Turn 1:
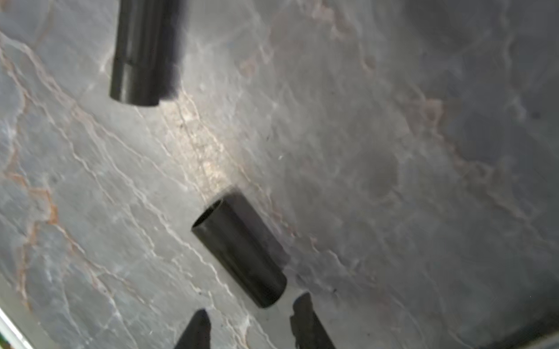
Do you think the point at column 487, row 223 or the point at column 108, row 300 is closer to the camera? the point at column 487, row 223
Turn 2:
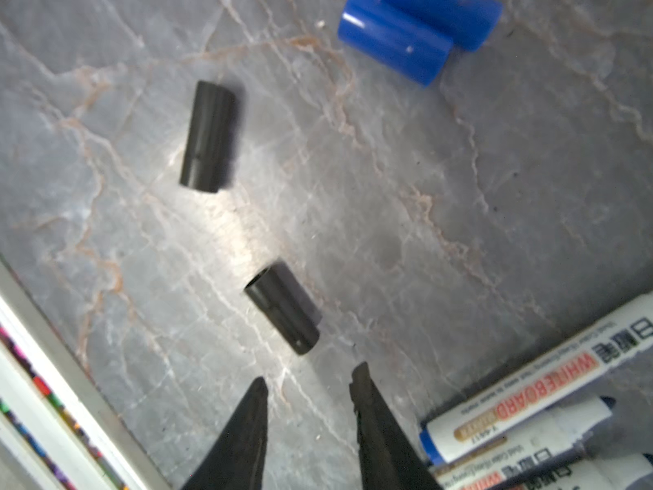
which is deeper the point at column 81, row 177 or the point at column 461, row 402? the point at column 461, row 402
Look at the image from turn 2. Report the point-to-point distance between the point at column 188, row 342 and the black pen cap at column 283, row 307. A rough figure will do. 5 centimeters
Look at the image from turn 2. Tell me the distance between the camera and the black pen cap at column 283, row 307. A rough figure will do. 11 centimeters
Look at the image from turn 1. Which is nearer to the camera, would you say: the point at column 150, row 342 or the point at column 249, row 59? the point at column 249, row 59
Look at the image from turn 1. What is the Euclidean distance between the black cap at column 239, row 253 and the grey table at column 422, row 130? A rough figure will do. 7 centimeters
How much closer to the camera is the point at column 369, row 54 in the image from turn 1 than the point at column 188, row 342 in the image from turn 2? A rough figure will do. 4 centimeters
